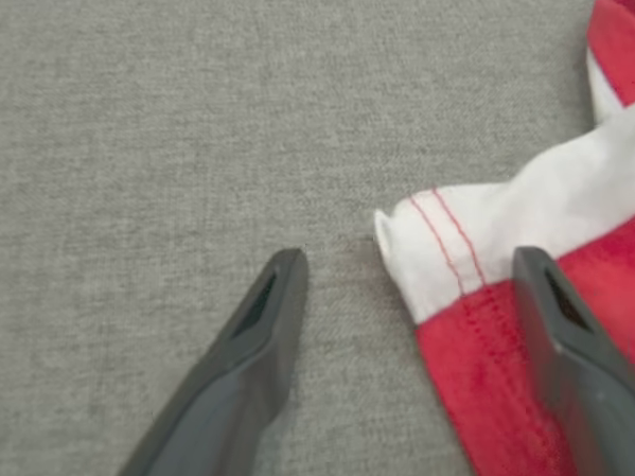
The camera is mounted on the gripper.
How far is the point at (x=131, y=94) from me, looking through this camera?

136mm.

Please determine how far apart the point at (x=260, y=28) and the point at (x=492, y=350) are.

111mm.

what is distance of the point at (x=49, y=267) to the camera

110mm.

depth from camera for the point at (x=436, y=35)

149mm.

Note to self: check how much farther the point at (x=260, y=28) is from the camera than the point at (x=492, y=350).

60mm.

What depth does the camera see the point at (x=275, y=457) at?

91mm.

How far back from the lens is the point at (x=633, y=423)?

61mm.

How long would a straight line from the point at (x=436, y=35) to the point at (x=275, y=457) be?

119mm.

